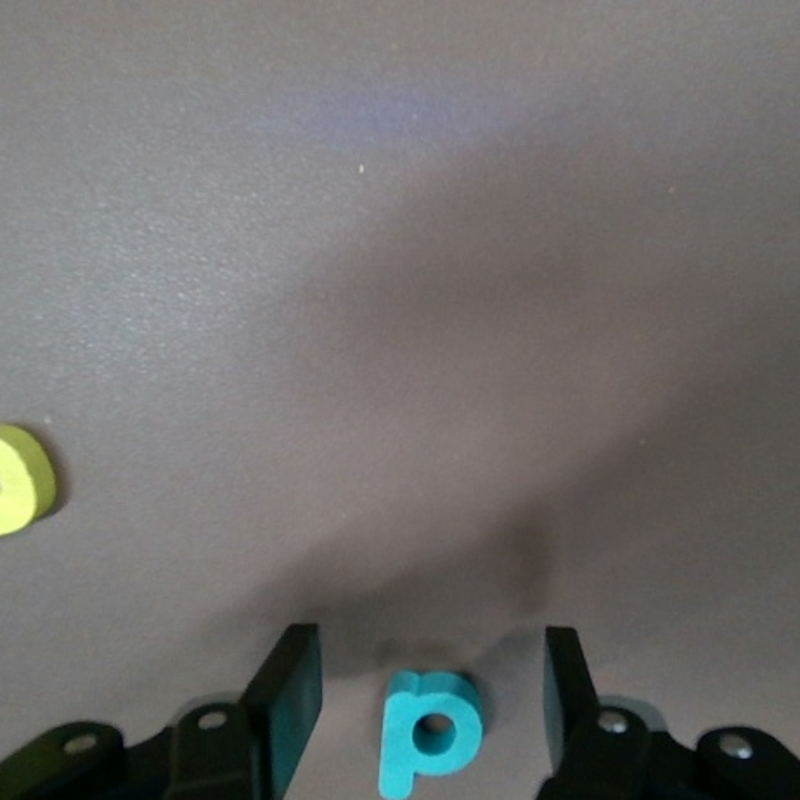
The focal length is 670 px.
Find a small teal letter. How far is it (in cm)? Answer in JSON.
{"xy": [412, 748], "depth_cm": 16.3}
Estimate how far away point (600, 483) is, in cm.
15.9
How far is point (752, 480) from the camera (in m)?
0.161
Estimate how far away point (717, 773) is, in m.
0.101
